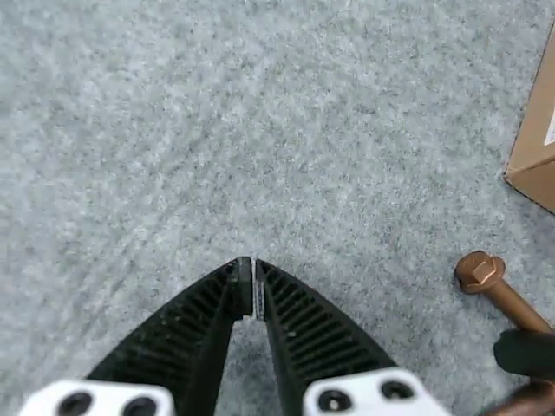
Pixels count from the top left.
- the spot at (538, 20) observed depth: 21.1 centimetres
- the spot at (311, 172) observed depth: 17.0 centimetres
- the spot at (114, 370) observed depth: 8.1 centimetres
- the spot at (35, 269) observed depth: 14.3 centimetres
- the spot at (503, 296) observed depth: 15.6 centimetres
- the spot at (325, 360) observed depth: 8.4 centimetres
